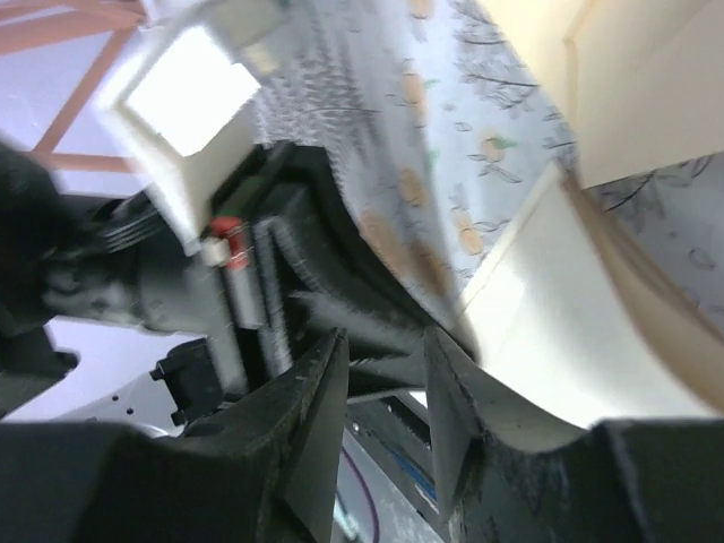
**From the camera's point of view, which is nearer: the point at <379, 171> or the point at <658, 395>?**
the point at <658, 395>

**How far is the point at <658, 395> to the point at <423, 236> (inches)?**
4.4in

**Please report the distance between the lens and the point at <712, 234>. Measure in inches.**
4.1in

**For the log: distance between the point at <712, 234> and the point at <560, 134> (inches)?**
1.8in

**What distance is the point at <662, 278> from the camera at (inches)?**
4.8in

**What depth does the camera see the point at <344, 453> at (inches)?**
22.6in

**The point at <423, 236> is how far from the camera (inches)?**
8.6in

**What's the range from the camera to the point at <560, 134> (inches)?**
5.1in

